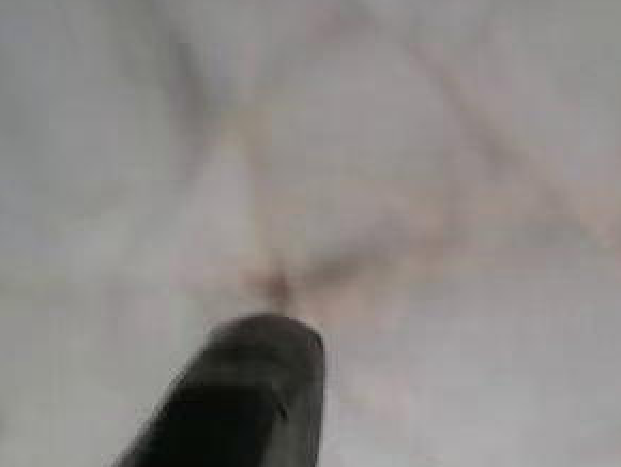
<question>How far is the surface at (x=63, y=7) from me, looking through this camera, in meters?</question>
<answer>It's roughly 0.901 m from the lens.</answer>
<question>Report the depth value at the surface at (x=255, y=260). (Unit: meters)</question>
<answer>It's 0.768 m away.</answer>
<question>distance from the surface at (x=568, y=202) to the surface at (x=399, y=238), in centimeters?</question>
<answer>I'd say 14.0 cm.</answer>
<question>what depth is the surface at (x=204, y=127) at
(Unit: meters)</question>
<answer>It's 0.810 m away.</answer>
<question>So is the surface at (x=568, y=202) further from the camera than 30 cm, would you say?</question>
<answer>yes</answer>
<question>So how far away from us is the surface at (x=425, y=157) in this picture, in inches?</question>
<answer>Somewhere near 27.4 in.</answer>
